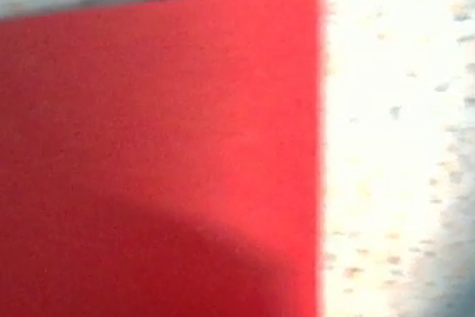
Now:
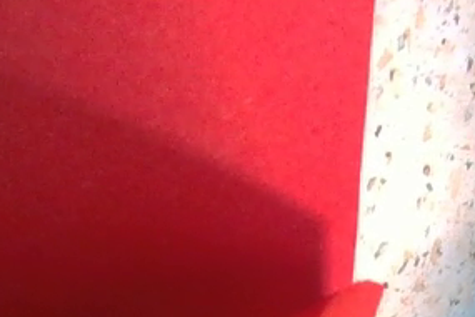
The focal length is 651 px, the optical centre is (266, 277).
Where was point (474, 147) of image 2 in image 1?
[434, 241]
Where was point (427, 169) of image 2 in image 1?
[394, 259]
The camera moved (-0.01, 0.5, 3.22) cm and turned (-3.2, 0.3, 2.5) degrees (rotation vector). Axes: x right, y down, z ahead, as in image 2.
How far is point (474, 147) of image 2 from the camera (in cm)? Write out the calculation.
Same point in image 1: (434, 241)
Lens distortion: small
With the camera's turn undone = (434, 241) rotated by (3.2, -0.3, -2.5) degrees = (429, 197)
Shift in y = 197 - 147 = 50 px
Pixels from centre = 197 - 277 = -80 px
Depth = (focal length * move down - pixels from centre * move ahead) / shift = (651 * 0.5 - (-80) * 3.22) / 50 = (325.5 - (-257.6)) / 50 = 583.1 / 50 = 11.7 cm
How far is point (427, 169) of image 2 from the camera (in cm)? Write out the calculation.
Same point in image 1: (394, 259)
Lens distortion: small
With the camera's turn undone = (394, 259) rotated by (3.2, -0.3, -2.5) degrees = (389, 217)
Shift in y = 217 - 169 = 48 px
Pixels from centre = 217 - 277 = -60 px
Depth = (focal length * move down - pixels from centre * move ahead) / shift = (651 * 0.5 - (-60) * 3.22) / 48 = (325.5 - (-193.2)) / 48 = 518.7 / 48 = 10.8 cm
